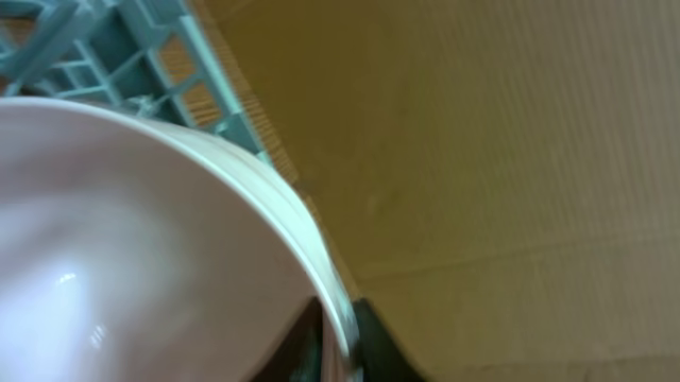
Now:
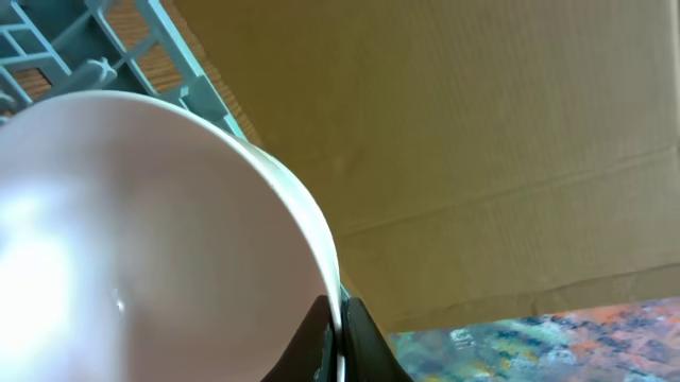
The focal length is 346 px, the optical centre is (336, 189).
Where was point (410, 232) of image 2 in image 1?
[445, 280]
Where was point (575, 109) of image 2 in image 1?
[639, 161]
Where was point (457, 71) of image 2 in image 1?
[503, 115]
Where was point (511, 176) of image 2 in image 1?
[561, 229]
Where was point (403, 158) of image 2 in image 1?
[441, 201]
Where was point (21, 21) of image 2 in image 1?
[81, 58]
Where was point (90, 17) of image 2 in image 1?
[142, 55]
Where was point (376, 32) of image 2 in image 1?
[419, 73]
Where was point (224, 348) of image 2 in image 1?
out of view
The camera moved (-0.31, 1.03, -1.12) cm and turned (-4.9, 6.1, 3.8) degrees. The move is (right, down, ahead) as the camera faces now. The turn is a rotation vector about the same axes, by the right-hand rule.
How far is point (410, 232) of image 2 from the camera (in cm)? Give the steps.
In image 1: (445, 280)
Lens distortion: small
With the camera's turn undone = (445, 280) rotated by (4.9, -6.1, -3.8) degrees = (409, 241)
Disparity in y = 241 − 232 = 9 px, too small to triangulate
Estimated depth ≈ 46.6 cm
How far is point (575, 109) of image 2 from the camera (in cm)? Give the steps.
In image 1: (639, 161)
Lens distortion: small
With the camera's turn undone = (639, 161) rotated by (4.9, -6.1, -3.8) degrees = (579, 117)
Disparity in y = 117 − 109 = 8 px, too small to triangulate
Estimated depth ≈ 34.8 cm
